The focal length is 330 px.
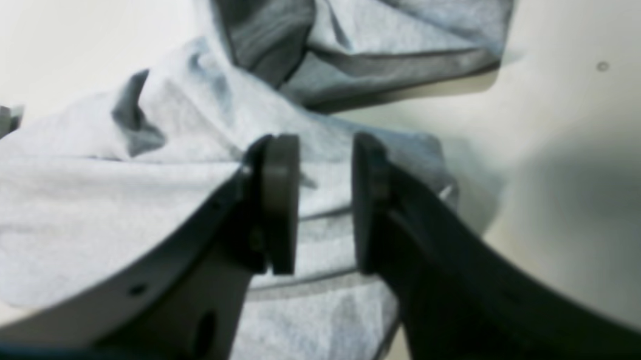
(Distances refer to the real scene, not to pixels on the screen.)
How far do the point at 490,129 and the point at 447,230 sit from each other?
0.143m

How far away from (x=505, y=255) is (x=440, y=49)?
4.95 inches

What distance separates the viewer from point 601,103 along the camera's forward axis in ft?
0.560

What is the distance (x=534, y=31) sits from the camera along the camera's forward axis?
0.611 ft

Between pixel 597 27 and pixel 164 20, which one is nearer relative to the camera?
pixel 597 27

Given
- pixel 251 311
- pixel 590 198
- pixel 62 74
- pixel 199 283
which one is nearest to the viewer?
pixel 199 283

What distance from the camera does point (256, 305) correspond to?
23.3cm

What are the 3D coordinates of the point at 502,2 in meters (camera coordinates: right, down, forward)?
(0.108, -0.105, 0.194)

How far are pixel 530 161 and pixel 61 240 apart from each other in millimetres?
366

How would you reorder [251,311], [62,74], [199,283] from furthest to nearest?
[62,74]
[251,311]
[199,283]

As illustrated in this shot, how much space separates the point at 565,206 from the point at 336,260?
0.425ft

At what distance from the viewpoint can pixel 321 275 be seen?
0.214m

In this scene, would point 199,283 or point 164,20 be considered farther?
point 164,20

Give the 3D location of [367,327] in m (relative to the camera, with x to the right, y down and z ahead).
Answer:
(0.029, 0.090, 0.204)

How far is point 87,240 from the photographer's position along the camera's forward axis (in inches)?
10.95

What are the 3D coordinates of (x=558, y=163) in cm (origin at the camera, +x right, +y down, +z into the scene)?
(12.6, -0.9, 17.6)

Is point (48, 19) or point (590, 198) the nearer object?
point (590, 198)

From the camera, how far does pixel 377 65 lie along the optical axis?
0.720ft

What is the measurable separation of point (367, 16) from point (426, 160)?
0.109m

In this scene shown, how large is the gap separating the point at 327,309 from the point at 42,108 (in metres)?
0.392

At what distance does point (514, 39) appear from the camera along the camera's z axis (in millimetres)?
190

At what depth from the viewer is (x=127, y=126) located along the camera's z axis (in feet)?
0.838

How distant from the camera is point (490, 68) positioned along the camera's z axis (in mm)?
194
